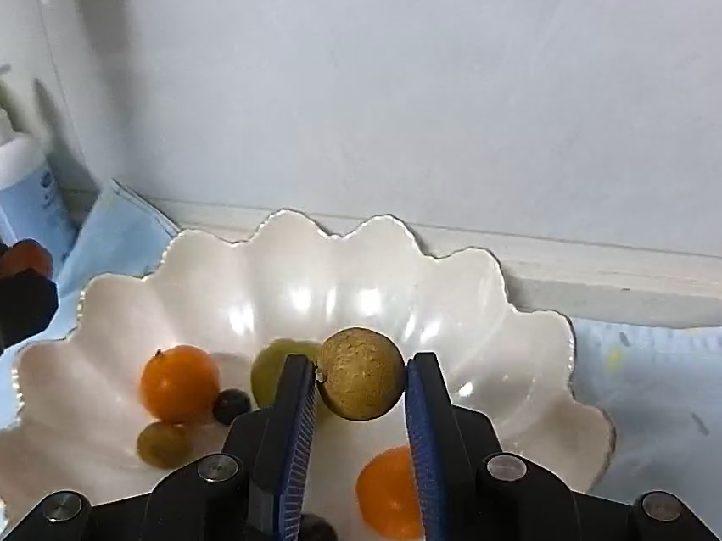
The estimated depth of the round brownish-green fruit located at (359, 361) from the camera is 4 inches.
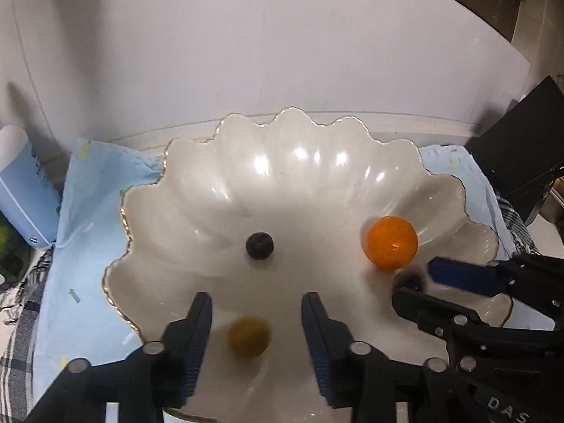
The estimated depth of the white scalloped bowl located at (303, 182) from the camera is 10 inches.
